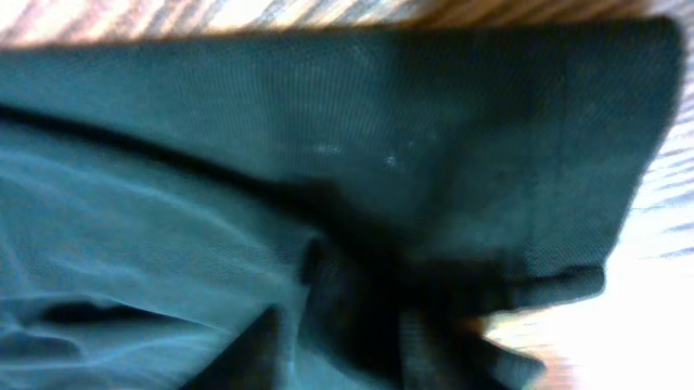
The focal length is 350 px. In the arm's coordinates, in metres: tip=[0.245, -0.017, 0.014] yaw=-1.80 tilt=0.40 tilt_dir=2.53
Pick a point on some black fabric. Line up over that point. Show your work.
Black fabric: at (360, 183)
Spot straight below the gripper: (351, 276)
Offset right in the image ≈ 0.001 m
Offset up in the image ≈ 0.031 m
Image right, in the arm's axes = (cos(yaw), sin(yaw)) = (cos(-1.80), sin(-1.80)) = (-0.227, -0.974)
Image up, in the arm's axes = (-sin(yaw), cos(yaw)) = (0.974, -0.227)
Move = offset right * image right + offset up * image up = 0.001 * (-0.227, -0.974) + 0.031 * (0.974, -0.227) = (0.030, -0.008) m
Goal = tip + move = (0.245, -0.017) + (0.030, -0.008) = (0.275, -0.025) m
Distance to move = sqrt(0.030^2 + (-0.008)^2) = 0.031 m
Lined up before the move (within 0.02 m)? 0.031 >= 0.02, so no
